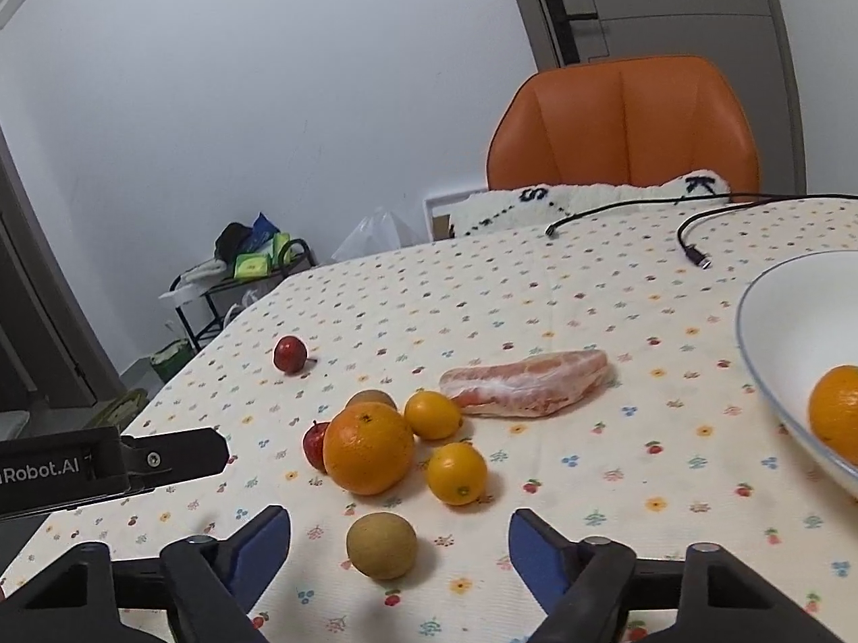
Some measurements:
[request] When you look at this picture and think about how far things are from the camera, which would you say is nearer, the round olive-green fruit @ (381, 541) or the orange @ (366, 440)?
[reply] I'd say the round olive-green fruit.
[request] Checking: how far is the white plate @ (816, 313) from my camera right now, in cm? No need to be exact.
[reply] About 19 centimetres.
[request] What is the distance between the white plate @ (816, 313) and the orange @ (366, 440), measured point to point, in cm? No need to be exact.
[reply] 24 centimetres or so.
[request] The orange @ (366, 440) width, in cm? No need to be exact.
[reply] 4 centimetres, roughly.
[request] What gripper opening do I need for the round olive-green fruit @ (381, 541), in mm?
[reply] Best guess: 26 millimetres.
